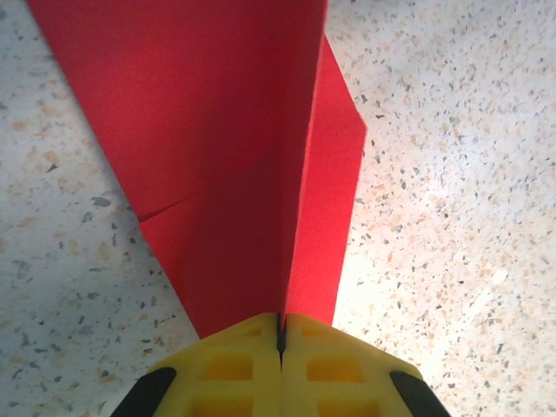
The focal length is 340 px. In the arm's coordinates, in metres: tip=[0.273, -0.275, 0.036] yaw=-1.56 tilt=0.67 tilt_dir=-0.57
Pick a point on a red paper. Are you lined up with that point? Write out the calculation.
Red paper: at (227, 156)
Where the gripper would land if lowered straight down: (255, 313)
Gap right in the picture ≈ -0.010 m
Gap up in the picture ≈ 0.053 m
Picture right, in the arm's axes = (cos(yaw), sin(yaw)) = (cos(-1.56), sin(-1.56)) = (0.011, -1.000)
Picture up, in the arm's axes = (-sin(yaw), cos(yaw)) = (1.000, 0.011)
Move = gap right × picture right + gap up × picture up = -0.010 × (0.011, -1.000) + 0.053 × (1.000, 0.011) = (0.053, 0.011) m
Target = tip + move = (0.273, -0.275) + (0.053, 0.011) = (0.326, -0.264) m
Distance to move = √(0.053² + 0.011²) = 0.054 m
Lined up (within 0.02 m)? 0.054 ≥ 0.02, so no
